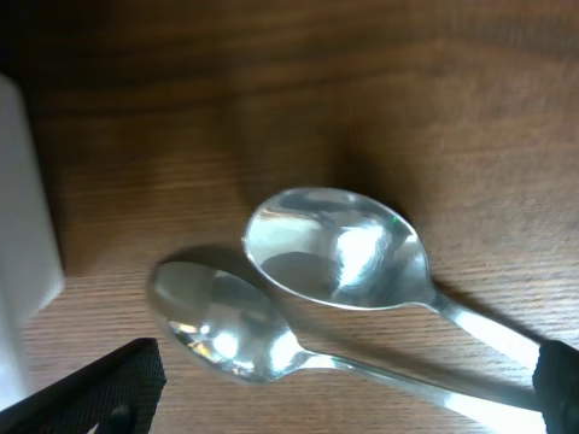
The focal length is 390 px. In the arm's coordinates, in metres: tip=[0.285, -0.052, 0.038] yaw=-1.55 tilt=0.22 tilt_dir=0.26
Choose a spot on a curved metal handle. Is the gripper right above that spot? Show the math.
Curved metal handle: at (485, 408)
Where the gripper would land: (350, 293)
Error right in the picture ≈ 0.053 m
Error up in the picture ≈ -0.051 m
Picture right, in the arm's axes = (cos(yaw), sin(yaw)) = (cos(-1.55), sin(-1.55)) = (0.021, -1.000)
Picture up, in the arm's axes = (-sin(yaw), cos(yaw)) = (1.000, 0.021)
Move = error right × picture right + error up × picture up = 0.053 × (0.021, -1.000) + (-0.051) × (1.000, 0.021) = (-0.050, -0.054) m
New position = tip + move = (0.285, -0.052) + (-0.050, -0.054) = (0.235, -0.106) m
Length of the move = √((-0.050)² + (-0.054)²) = 0.074 m
Lined up (within 0.02 m)? 0.074 ≥ 0.02, so no
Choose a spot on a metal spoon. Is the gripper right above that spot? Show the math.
Metal spoon: at (332, 246)
Where the gripper would land: (350, 293)
Error right in the picture ≈ -0.006 m
Error up in the picture ≈ 0.017 m
Picture right, in the arm's axes = (cos(yaw), sin(yaw)) = (cos(-1.55), sin(-1.55)) = (0.021, -1.000)
Picture up, in the arm's axes = (-sin(yaw), cos(yaw)) = (1.000, 0.021)
Move = error right × picture right + error up × picture up = -0.006 × (0.021, -1.000) + 0.017 × (1.000, 0.021) = (0.017, 0.006) m
New position = tip + move = (0.285, -0.052) + (0.017, 0.006) = (0.302, -0.046) m
Length of the move = √(0.017² + 0.006²) = 0.018 m
Lined up (within 0.02 m)? 0.018 < 0.02, so yes
